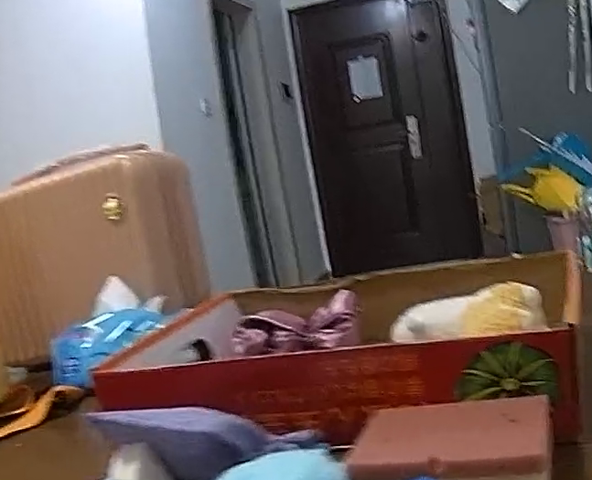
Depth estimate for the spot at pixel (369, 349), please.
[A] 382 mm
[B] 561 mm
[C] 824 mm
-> A
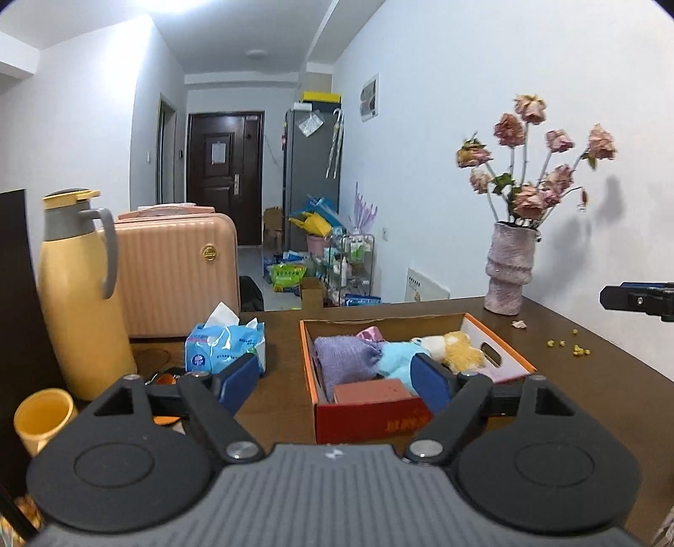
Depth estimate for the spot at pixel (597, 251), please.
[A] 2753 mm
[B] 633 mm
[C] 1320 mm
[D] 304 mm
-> B
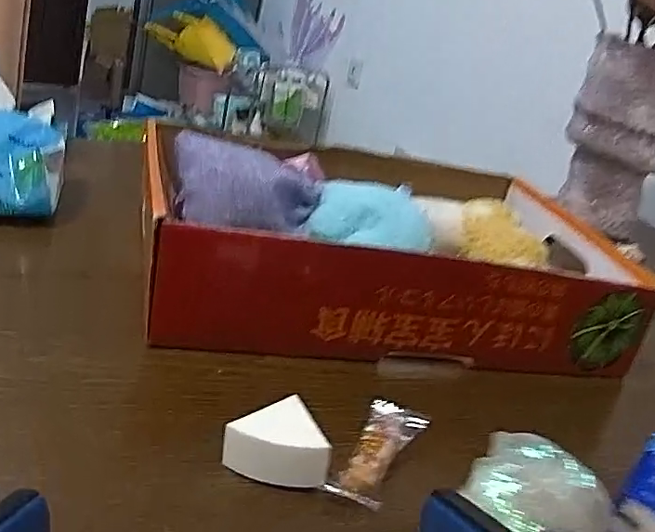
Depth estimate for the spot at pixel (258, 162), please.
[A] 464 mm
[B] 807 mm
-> A
